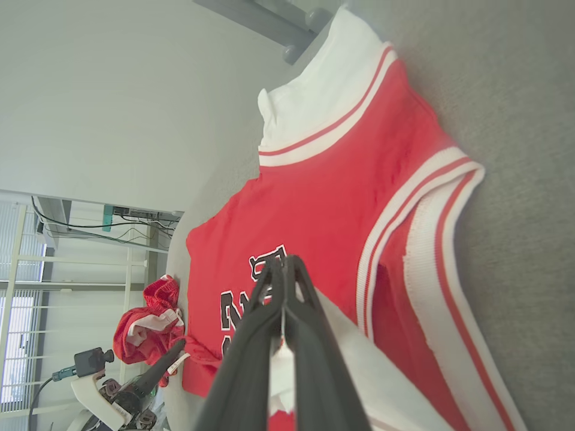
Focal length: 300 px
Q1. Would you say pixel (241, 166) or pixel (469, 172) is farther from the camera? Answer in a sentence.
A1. It would be pixel (241, 166).

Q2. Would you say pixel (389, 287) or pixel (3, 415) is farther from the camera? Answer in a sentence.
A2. It would be pixel (3, 415).

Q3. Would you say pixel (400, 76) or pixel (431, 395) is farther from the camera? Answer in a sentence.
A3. It would be pixel (400, 76).

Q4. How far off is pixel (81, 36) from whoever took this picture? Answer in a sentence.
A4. It's about 49.6 cm away.

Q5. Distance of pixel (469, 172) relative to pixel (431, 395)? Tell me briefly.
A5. roughly 10.6 cm

